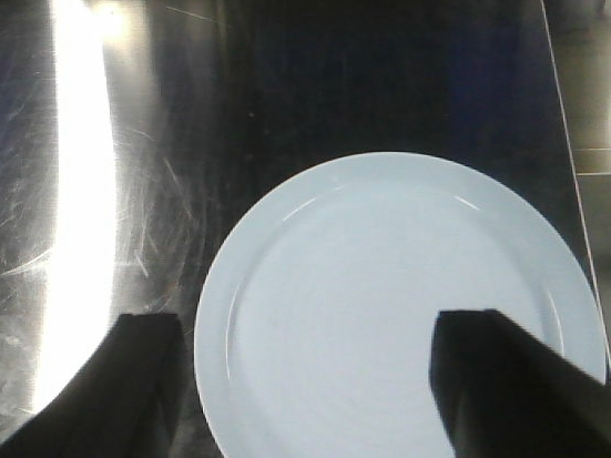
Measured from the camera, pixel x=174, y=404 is 10.4 centimetres away.
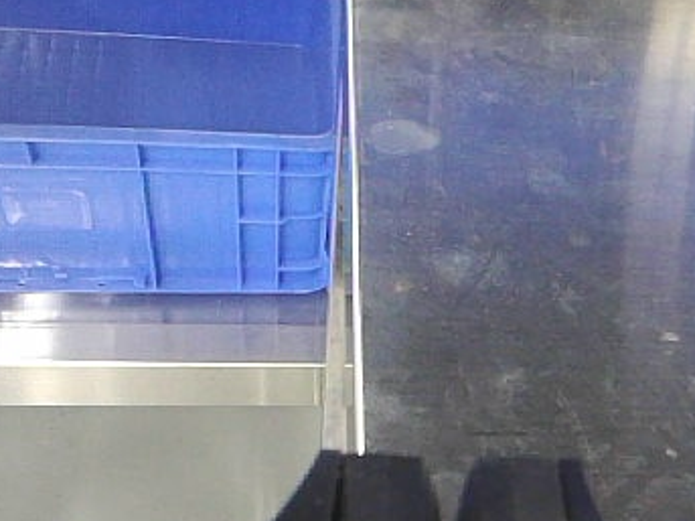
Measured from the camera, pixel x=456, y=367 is 26.8 centimetres away.
